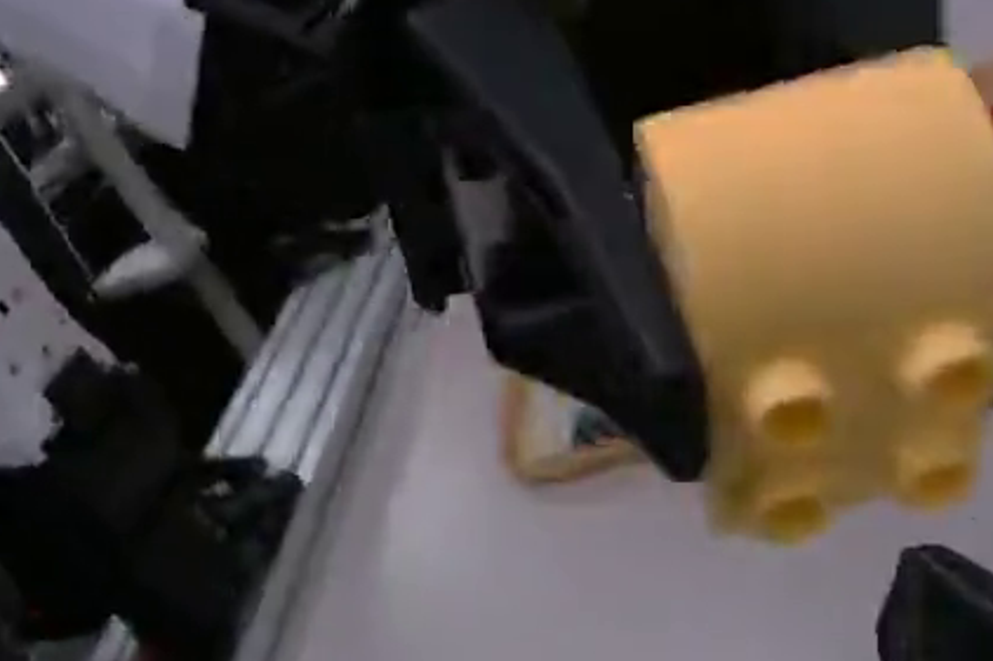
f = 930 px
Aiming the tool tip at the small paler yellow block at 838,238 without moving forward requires 3.6cm to the right and 3.7cm up.
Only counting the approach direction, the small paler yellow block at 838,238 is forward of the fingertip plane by 0.9cm.
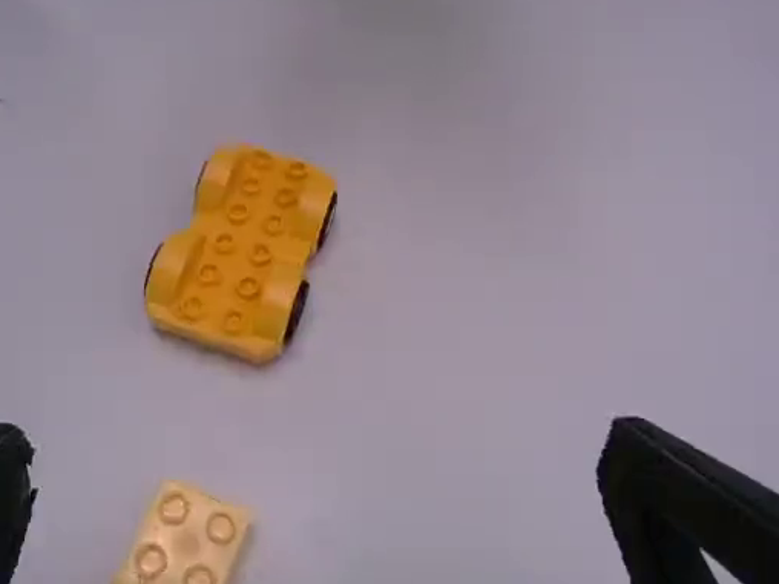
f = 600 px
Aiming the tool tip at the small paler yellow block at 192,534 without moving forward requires 4.0cm to the left and 9.5cm down.
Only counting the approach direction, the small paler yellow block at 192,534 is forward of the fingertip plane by 5.9cm.
